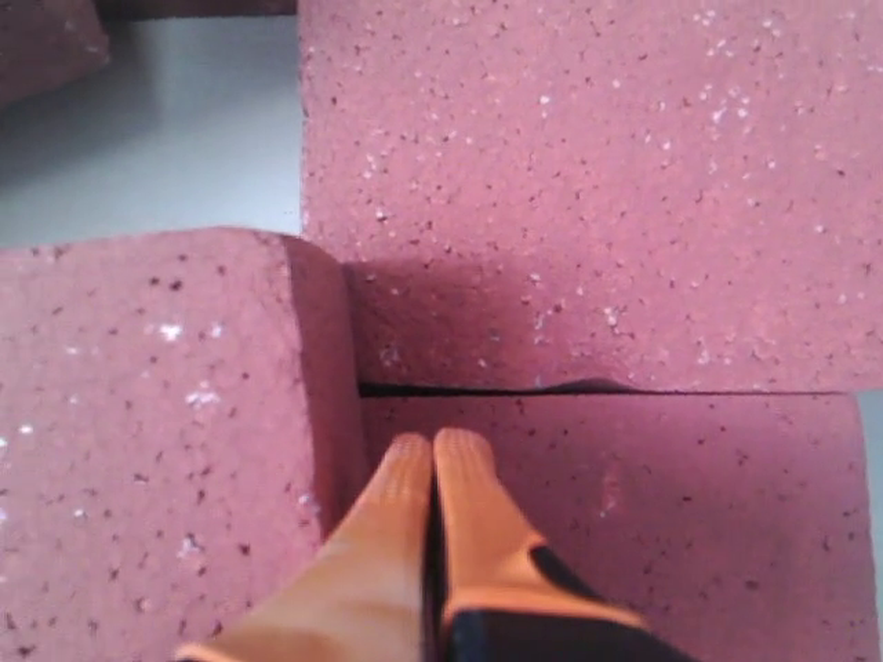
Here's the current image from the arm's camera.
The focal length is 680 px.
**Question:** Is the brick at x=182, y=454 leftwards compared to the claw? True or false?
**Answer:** true

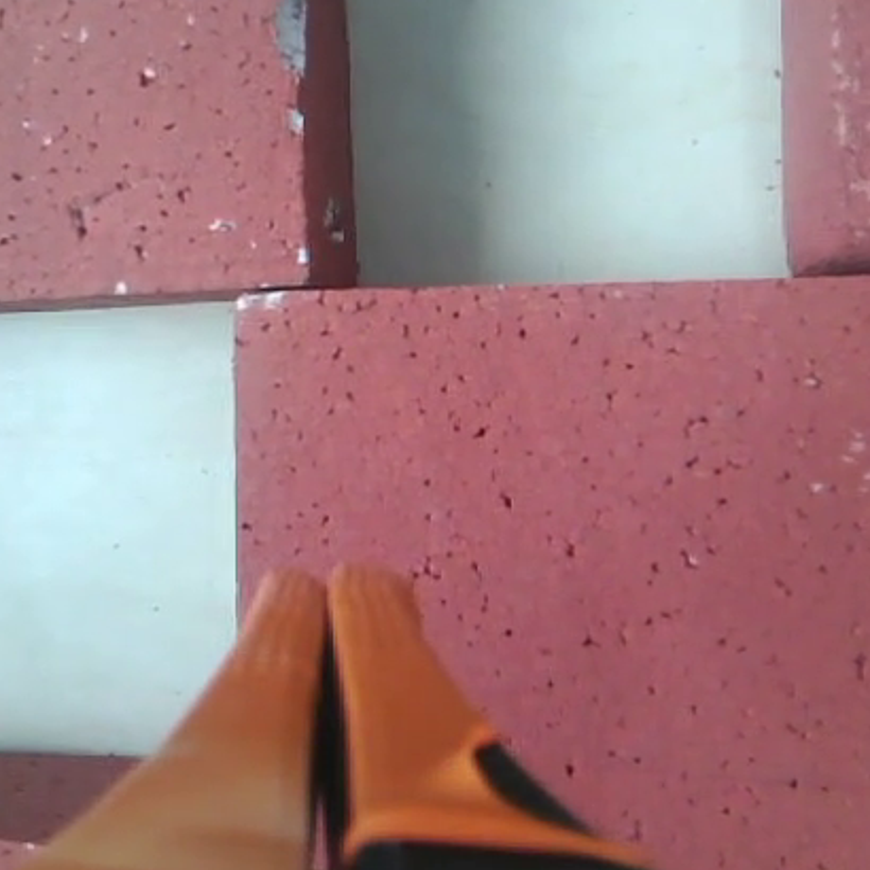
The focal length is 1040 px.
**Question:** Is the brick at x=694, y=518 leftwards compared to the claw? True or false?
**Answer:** false

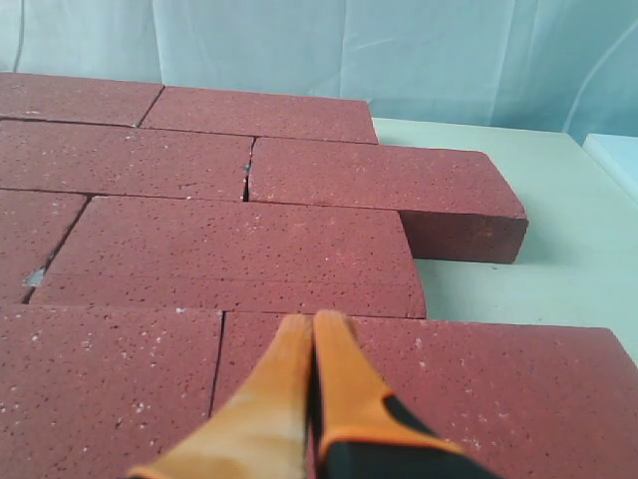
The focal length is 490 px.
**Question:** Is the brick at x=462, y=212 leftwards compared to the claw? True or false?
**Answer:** false

